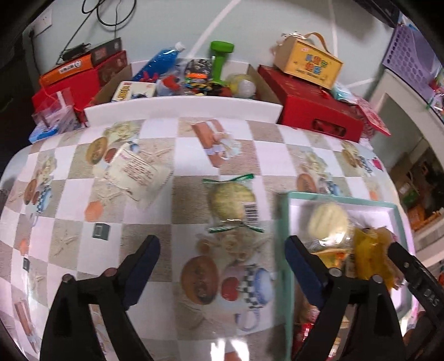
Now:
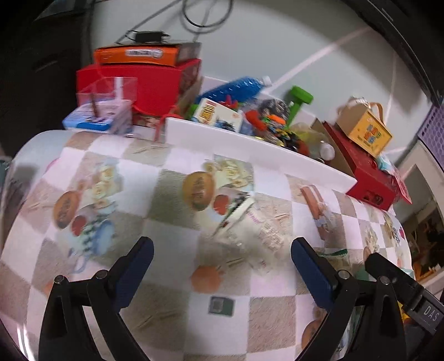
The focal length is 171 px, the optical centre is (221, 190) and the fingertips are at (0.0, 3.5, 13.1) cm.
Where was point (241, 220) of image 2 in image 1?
[115, 161]
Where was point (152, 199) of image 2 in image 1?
[70, 166]
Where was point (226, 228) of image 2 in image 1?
[107, 170]
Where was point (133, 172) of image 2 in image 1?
[61, 154]
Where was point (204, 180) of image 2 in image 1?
[101, 143]
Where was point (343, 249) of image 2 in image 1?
[247, 174]
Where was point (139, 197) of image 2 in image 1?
[64, 167]
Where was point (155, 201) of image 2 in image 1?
[72, 167]
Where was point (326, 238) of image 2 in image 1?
[222, 165]
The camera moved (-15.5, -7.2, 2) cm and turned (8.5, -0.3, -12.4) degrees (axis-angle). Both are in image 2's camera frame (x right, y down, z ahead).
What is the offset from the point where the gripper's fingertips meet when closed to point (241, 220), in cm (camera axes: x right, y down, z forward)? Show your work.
In image 1: (115, 161)
Lens distortion: too large to triangulate
Depth by eye ≈ 18.2 cm
Right of the camera = (x - centre x) * depth / focal length = (241 - 221) * 18.2 / 171 = 2.1 cm
Down from the camera = (y - centre y) * depth / focal length = (220 - 190) * 18.2 / 171 = 3.2 cm
From the fingertips = (right, down, depth) - fingertips = (2.1, 3.2, 18.2) - (0.0, 3.5, 13.1) = (2.1, -0.3, 5.1) cm
Would the fingertips close on that exact spot? no
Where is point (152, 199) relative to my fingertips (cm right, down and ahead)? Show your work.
In image 1: (70, 166)
Lens distortion: too large to triangulate
Depth by eye ≈ 18.4 cm
Right of the camera ≈ -7.9 cm
Down from the camera ≈ 1.0 cm
From the fingertips = (right, down, depth) - fingertips = (-7.9, 1.0, 18.4) - (0.0, 3.5, 13.1) = (-7.9, -2.5, 5.3) cm
Would the fingertips close on that exact spot? no
